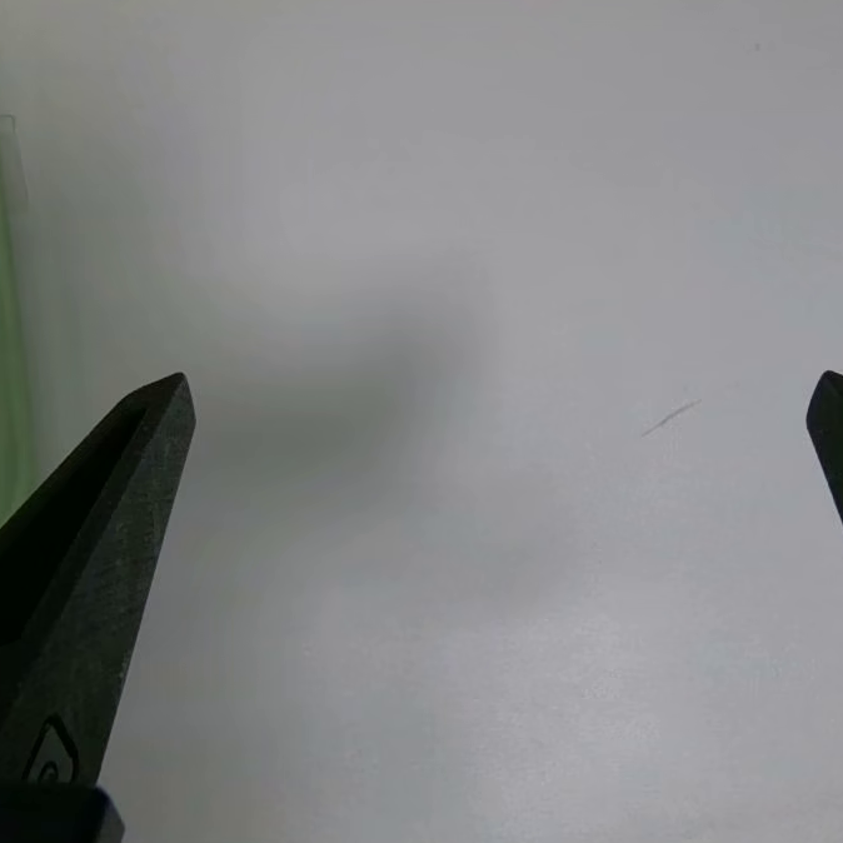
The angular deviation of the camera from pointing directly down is 7°.
